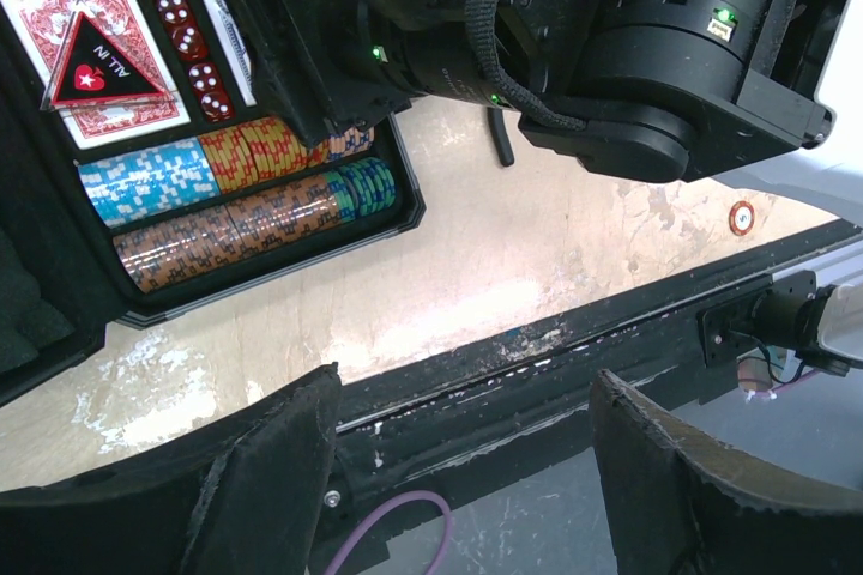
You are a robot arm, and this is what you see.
- What left-right shift would put the TCP in line with the black triangular marker seen at (102, 78)?
- From here, 22.6 centimeters to the left.
- In the direction the fingers point, how far is the black triangular marker seen at (102, 78) ahead of the jaws?
- The black triangular marker seen at (102, 78) is 22.0 centimeters ahead.
